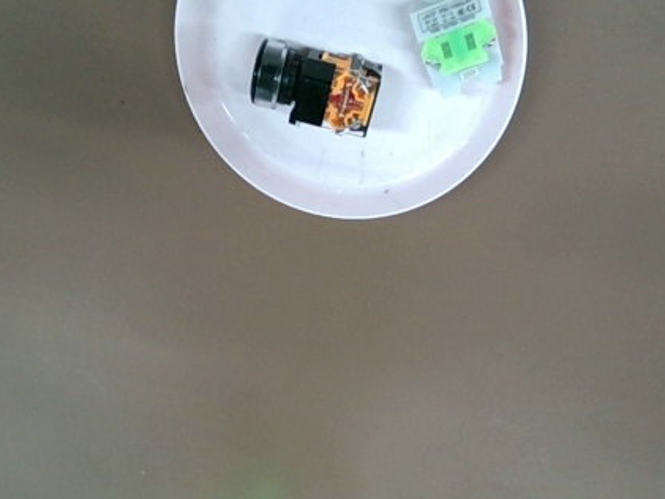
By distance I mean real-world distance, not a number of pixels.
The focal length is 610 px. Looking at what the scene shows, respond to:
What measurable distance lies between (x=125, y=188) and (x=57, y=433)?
30.7cm

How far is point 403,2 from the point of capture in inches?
12.91

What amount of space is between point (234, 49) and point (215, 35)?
0.041 feet

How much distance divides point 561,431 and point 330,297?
22.2cm

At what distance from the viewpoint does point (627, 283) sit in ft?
1.32

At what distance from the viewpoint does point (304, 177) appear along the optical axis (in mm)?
388

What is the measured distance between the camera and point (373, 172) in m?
0.38

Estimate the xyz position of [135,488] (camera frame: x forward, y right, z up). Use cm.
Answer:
(62.0, -20.7, -25.1)

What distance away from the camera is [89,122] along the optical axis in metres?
0.39

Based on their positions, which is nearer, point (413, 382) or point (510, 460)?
point (413, 382)

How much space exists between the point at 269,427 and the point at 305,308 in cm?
14.4

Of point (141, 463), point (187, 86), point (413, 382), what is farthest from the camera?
point (141, 463)

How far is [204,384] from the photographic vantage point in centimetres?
51.4

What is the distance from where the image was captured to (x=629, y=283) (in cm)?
40.2

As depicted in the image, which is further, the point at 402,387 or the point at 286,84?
the point at 402,387

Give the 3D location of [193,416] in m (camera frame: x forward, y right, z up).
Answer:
(0.539, -0.125, -0.150)

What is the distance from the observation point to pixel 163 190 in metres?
0.41

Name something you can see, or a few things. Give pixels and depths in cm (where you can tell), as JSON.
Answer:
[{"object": "small green-and-clear component", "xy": [457, 37]}, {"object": "orange switch", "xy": [323, 87], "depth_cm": 32.8}, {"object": "white plate", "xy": [335, 188], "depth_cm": 38.8}]
